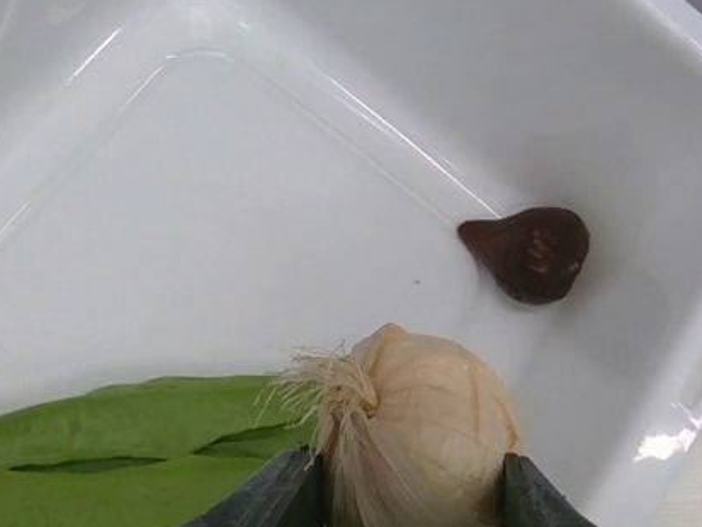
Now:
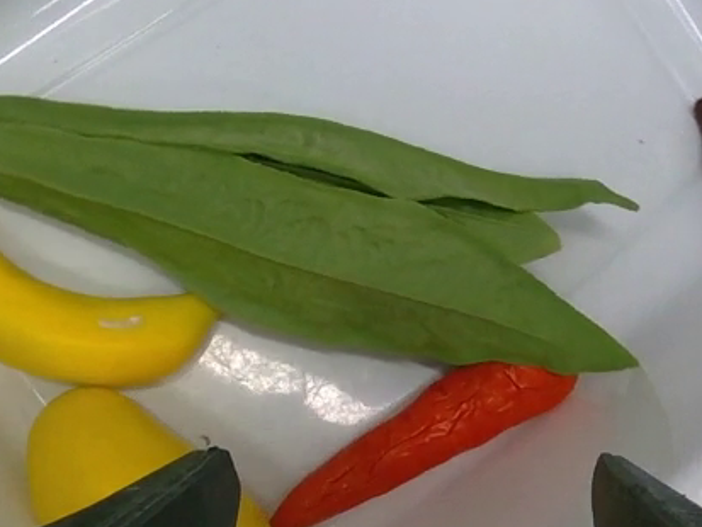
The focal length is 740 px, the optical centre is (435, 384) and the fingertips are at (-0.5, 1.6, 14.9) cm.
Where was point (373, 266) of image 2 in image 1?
[170, 521]
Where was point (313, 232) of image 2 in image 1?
[102, 514]
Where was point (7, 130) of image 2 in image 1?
out of view
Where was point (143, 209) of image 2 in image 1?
out of view
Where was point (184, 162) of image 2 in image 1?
out of view
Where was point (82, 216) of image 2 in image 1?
out of view
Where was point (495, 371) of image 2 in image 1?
out of view
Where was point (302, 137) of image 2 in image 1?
[68, 425]
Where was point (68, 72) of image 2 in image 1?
out of view
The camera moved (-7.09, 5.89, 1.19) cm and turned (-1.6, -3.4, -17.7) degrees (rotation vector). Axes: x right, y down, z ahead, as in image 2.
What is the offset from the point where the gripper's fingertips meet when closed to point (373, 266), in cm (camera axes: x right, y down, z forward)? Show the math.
Same point in image 1: (170, 521)
Lens distortion: small
With the camera's turn undone = (170, 521) rotated by (1.6, 3.4, 17.7) degrees = (194, 419)
Parallax in x = 194 − 373 = -179 px
Pixels from centre = 194 − 435 = -241 px
Depth = (focal length × move right − pixels from centre × move ahead) / parallax = (740 × (-7.09) − (-241) × 1.19) / (-179) = (-5246.6 − (-286.79)) / (-179) = -4959.81 / (-179) = 27.7 cm
Right of the camera = (x − centre x) × depth / focal length = (373 − 435) × 27.7 / 740 = -2.3 cm
Down from the camera = (y − centre y) × depth / focal length = (266 − 384) × 27.7 / 740 = -4.4 cm
From the fingertips = (right, down, depth) − fingertips = (-2.3, -4.4, 27.7) − (-0.5, 1.6, 14.9) = (-1.8, -6.0, 12.8) cm
Between the fingers? no
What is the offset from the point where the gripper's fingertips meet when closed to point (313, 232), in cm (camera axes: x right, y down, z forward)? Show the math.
Same point in image 1: (102, 514)
Lens distortion: small
With the camera's turn undone = (102, 514) rotated by (1.6, 3.4, 17.7) degrees = (134, 393)
Parallax in x = 134 − 313 = -179 px
Pixels from centre = 134 − 435 = -301 px
Depth = (focal length × move right − pixels from centre × move ahead) / parallax = (740 × (-7.09) − (-301) × 1.19) / (-179) = (-5246.6 − (-358.19)) / (-179) = -4888.41 / (-179) = 27.3 cm
Right of the camera = (x − centre x) × depth / focal length = (313 − 435) × 27.3 / 740 = -4.5 cm
Down from the camera = (y − centre y) × depth / focal length = (232 − 384) × 27.3 / 740 = -5.6 cm
From the fingertips = (right, down, depth) − fingertips = (-4.5, -5.6, 27.3) − (-0.5, 1.6, 14.9) = (-4.0, -7.2, 12.4) cm
Between the fingers? no
